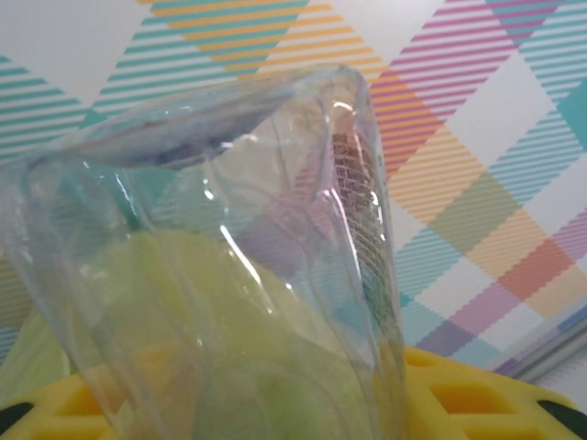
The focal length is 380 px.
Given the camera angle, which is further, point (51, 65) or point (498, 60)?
point (498, 60)

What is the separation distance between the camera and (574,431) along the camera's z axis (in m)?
0.056

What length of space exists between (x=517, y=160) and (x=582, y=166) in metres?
0.095

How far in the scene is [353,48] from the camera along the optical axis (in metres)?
0.315

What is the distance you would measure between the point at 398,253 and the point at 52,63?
39.0 cm

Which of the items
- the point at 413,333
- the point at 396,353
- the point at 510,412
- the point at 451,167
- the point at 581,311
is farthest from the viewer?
the point at 581,311

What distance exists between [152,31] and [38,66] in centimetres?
8.7

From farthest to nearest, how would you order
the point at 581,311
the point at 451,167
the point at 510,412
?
the point at 581,311 → the point at 451,167 → the point at 510,412

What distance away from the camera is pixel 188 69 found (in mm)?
295

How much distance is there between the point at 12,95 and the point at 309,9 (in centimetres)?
23.2

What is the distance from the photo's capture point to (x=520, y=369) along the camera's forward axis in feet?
2.244

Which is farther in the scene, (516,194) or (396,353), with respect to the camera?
(516,194)

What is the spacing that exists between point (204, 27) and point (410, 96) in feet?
0.621

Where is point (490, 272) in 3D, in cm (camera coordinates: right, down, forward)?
(26.7, 7.2, 52.7)

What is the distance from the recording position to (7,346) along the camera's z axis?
0.402 m

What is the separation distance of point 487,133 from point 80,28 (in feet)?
1.231

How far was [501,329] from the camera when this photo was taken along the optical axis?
61.7 cm

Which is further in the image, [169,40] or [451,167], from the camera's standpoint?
[451,167]

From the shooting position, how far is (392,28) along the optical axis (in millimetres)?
314

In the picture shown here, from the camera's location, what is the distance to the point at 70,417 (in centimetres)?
5.9

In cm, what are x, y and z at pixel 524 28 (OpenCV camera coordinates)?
(20.4, -16.9, 34.1)

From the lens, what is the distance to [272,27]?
11.50 inches

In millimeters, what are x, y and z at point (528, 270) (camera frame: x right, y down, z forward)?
(329, 71, 543)
